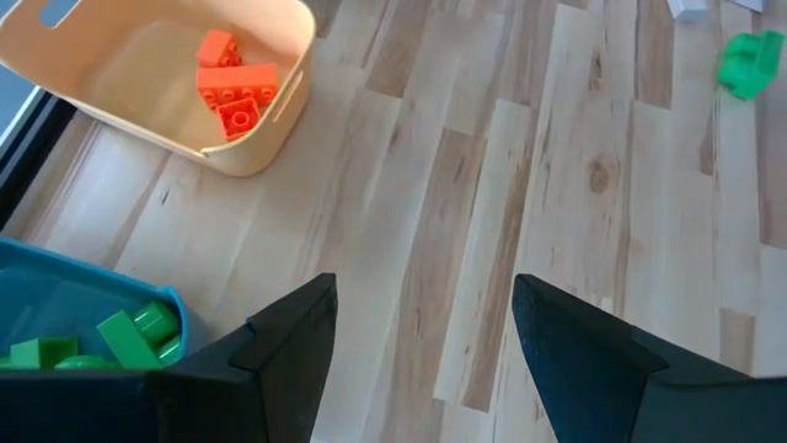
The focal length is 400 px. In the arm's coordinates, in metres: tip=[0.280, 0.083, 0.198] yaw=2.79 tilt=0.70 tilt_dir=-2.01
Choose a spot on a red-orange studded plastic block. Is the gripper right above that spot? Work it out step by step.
Red-orange studded plastic block: pixel (228, 85)
Spot straight below the gripper: (393, 343)
Gap right in the picture ~ -0.142 m
Gap up in the picture ~ 0.206 m
Picture right, in the arm's axes = (cos(yaw), sin(yaw)) = (cos(2.79), sin(2.79)) = (-0.939, 0.344)
Picture up, in the arm's axes = (-sin(yaw), cos(yaw)) = (-0.344, -0.939)
Move = gap right * picture right + gap up * picture up = -0.142 * (-0.939, 0.344) + 0.206 * (-0.344, -0.939) = (0.062, -0.242) m
Target = tip + move = (0.280, 0.083) + (0.062, -0.242) = (0.342, -0.159) m
Length of the move = sqrt(0.062**2 + (-0.242)**2) = 0.250 m
Lined up (within 0.02 m)? 0.250 >= 0.02, so no
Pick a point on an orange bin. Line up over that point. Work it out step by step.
Orange bin: pixel (111, 60)
Spot straight below the gripper: (393, 343)
Gap right in the picture ~ -0.257 m
Gap up in the picture ~ 0.244 m
Picture right, in the arm's axes = (cos(yaw), sin(yaw)) = (cos(2.79), sin(2.79)) = (-0.939, 0.344)
Picture up, in the arm's axes = (-sin(yaw), cos(yaw)) = (-0.344, -0.939)
Move = gap right * picture right + gap up * picture up = -0.257 * (-0.939, 0.344) + 0.244 * (-0.344, -0.939) = (0.157, -0.318) m
Target = tip + move = (0.280, 0.083) + (0.157, -0.318) = (0.437, -0.235) m
Length of the move = sqrt(0.157**2 + (-0.318)**2) = 0.355 m
Lined up already (within 0.02 m)? 0.355 >= 0.02, so no
